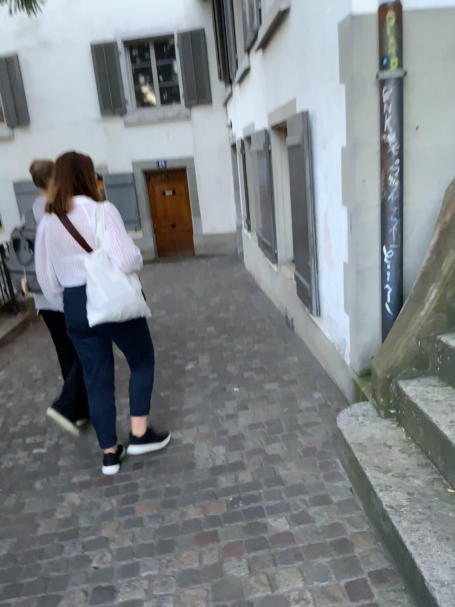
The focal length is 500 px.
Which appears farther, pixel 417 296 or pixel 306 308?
pixel 306 308

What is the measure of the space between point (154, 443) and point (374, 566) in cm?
145

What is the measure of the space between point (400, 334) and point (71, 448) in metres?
2.07

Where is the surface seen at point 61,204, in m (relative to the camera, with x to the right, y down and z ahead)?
(-0.80, -0.45, 2.45)

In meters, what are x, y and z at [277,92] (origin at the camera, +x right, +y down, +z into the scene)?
(0.43, -1.74, 4.30)

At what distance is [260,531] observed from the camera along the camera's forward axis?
6.92 feet

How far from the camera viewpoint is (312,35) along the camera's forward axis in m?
3.01

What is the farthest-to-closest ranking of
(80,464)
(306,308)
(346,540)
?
(306,308)
(80,464)
(346,540)

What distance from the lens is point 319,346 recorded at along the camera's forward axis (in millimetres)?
3775

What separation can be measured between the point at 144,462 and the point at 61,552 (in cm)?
70

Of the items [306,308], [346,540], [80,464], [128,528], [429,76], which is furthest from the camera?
[306,308]

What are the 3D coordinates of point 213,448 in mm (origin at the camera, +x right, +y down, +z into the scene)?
(-75, 861, 2871)

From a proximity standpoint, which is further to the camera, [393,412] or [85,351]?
[85,351]

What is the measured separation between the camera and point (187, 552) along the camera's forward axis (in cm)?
206

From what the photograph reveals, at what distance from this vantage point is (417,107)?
2.61 metres

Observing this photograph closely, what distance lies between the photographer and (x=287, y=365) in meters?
4.01

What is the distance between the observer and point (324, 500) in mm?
2246

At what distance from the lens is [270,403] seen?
3355 mm

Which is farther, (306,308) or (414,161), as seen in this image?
(306,308)

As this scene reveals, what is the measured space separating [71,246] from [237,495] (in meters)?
1.43

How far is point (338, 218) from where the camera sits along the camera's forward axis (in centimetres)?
297

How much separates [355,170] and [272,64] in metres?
2.17

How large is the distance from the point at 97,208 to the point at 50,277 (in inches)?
17.6
